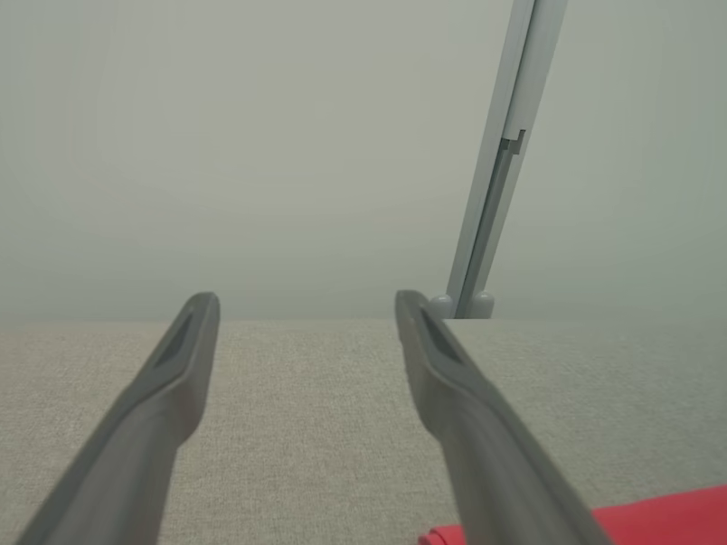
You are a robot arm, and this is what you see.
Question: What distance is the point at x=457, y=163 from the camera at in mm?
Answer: 643

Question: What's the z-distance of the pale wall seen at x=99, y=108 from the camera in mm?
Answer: 493

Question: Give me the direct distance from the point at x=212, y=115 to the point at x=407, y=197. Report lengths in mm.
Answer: 288

